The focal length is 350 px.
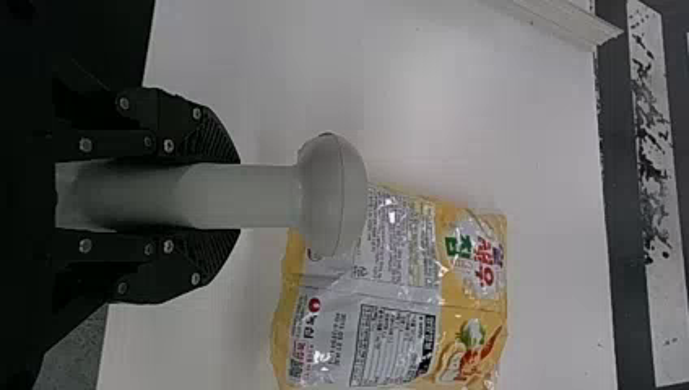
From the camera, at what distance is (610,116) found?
6.305ft

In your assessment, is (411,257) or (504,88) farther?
(504,88)

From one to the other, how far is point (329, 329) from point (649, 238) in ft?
7.80

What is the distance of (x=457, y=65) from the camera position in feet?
1.38

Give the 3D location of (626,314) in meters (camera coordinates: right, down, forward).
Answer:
(1.393, 0.611, 1.763)

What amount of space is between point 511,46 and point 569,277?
31.6 centimetres

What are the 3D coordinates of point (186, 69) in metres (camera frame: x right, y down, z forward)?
(-0.134, -0.102, 0.287)

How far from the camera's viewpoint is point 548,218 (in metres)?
0.46

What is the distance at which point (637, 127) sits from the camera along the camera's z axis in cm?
203.0

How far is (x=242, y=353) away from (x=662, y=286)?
8.125ft

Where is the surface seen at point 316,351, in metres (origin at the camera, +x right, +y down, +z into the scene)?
(-0.024, 0.111, 0.246)

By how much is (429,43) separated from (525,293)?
31.9 cm

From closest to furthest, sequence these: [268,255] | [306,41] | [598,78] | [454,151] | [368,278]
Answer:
[368,278]
[268,255]
[306,41]
[454,151]
[598,78]

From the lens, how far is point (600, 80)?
6.321ft

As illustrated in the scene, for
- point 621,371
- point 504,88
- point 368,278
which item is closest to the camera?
point 368,278

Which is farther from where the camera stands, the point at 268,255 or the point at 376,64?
the point at 376,64

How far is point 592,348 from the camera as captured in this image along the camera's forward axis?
1.517 feet

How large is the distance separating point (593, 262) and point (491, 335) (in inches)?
11.18

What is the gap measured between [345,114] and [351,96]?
0.070ft

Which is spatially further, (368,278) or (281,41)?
(281,41)

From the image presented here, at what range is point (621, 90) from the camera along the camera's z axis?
78.94 inches

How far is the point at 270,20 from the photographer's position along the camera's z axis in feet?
1.07

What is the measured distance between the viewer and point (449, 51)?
1.377 feet
